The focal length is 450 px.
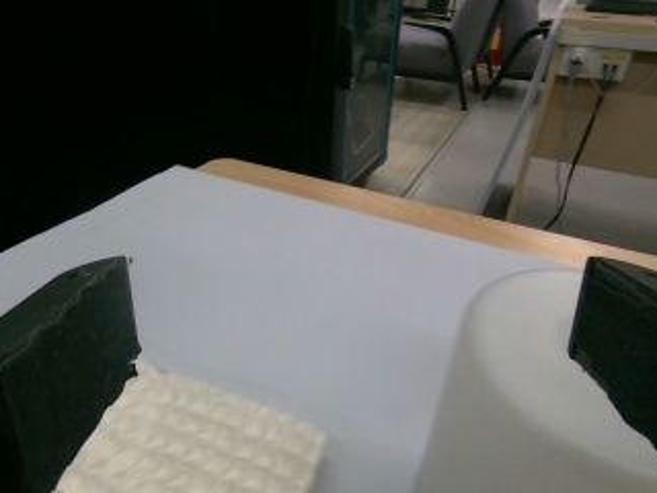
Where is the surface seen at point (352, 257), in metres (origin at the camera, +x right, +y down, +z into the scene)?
(0.019, 0.009, 0.370)

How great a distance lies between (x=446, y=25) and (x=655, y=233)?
188.6 centimetres

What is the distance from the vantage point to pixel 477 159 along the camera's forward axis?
7.505 ft

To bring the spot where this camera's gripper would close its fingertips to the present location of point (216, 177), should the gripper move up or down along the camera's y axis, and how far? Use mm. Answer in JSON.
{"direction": "up", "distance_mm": 83}

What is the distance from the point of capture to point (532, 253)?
40.4 cm

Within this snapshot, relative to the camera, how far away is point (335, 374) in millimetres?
266

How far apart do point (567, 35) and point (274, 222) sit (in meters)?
1.26

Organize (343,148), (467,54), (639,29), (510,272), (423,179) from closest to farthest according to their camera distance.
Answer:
1. (510,272)
2. (639,29)
3. (343,148)
4. (423,179)
5. (467,54)

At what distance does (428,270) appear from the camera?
1.173ft

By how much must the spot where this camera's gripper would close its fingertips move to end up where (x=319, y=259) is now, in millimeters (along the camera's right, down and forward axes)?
(-13, 4, 254)

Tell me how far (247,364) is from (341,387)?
0.195 feet

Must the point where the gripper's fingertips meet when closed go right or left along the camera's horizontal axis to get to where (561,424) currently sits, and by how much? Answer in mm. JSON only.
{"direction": "right", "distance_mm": 54}

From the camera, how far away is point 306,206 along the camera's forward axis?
0.44 meters

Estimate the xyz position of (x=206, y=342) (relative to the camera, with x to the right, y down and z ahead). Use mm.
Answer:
(-79, 62, 286)

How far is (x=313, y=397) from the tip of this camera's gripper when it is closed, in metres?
0.16

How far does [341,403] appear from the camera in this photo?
25.0cm

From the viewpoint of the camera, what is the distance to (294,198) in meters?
0.46

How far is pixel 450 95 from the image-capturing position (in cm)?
330.1

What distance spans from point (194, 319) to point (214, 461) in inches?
4.25

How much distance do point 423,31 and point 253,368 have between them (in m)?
3.00

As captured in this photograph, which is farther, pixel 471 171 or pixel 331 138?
pixel 471 171

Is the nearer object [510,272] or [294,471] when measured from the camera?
[294,471]

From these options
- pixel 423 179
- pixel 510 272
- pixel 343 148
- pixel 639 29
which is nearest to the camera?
pixel 510 272

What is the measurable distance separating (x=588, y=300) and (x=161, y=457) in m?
0.21

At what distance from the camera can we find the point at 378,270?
0.36 meters

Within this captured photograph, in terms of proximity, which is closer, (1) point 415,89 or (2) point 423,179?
(2) point 423,179

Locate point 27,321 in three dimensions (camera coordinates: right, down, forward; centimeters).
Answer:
(-4.5, 1.1, 6.6)
